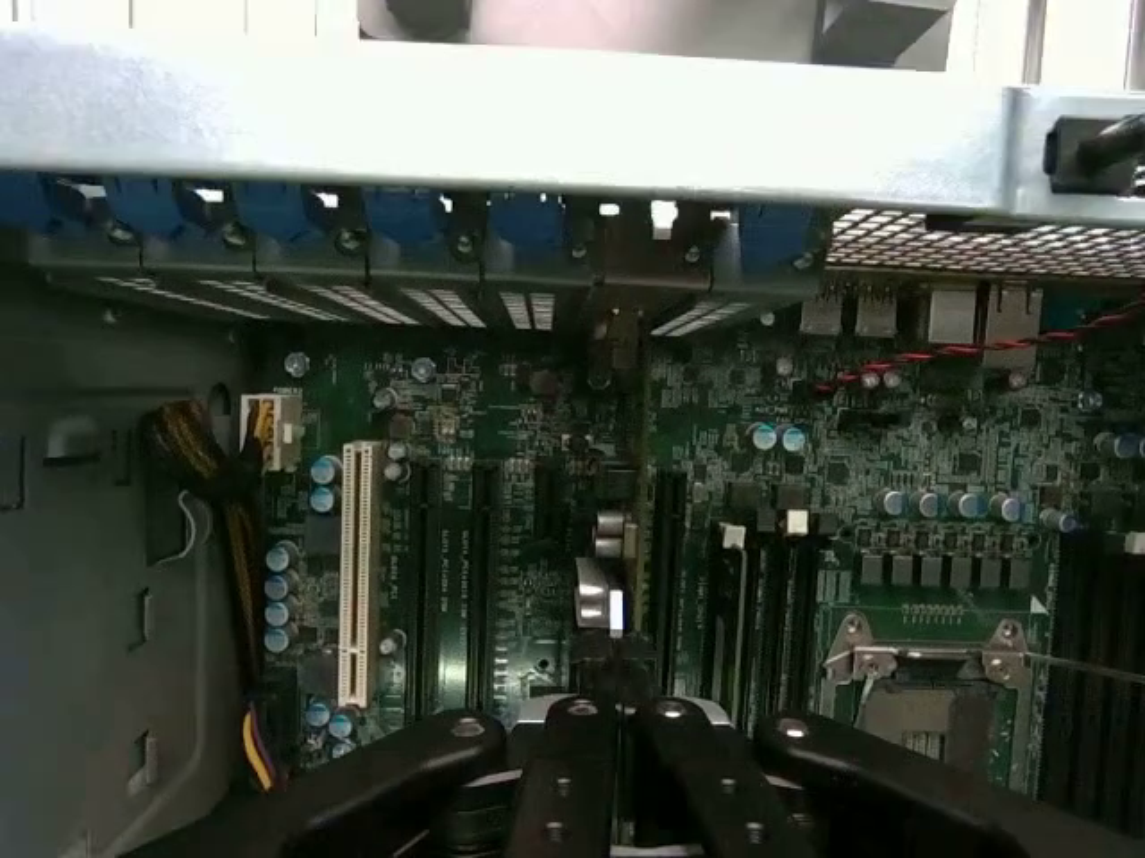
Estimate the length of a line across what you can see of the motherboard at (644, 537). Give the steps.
Actual size ≈ 27.3 cm
Edges: (266, 525), (1060, 551)
Size in the image = √((1060 - 266)² + (551 - 525)²) = 794 px
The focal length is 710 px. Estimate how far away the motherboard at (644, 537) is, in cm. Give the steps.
Depth = focal length · actual size / size in the image = 710 · 27.3 / 794 = 24.4 cm
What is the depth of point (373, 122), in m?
0.08
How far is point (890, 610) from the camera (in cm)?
24.3
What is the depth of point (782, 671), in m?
0.24
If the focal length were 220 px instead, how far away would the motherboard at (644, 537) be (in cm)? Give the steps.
Depth = focal length · actual size / size in the image = 220 · 27.3 / 794 = 7.6 cm
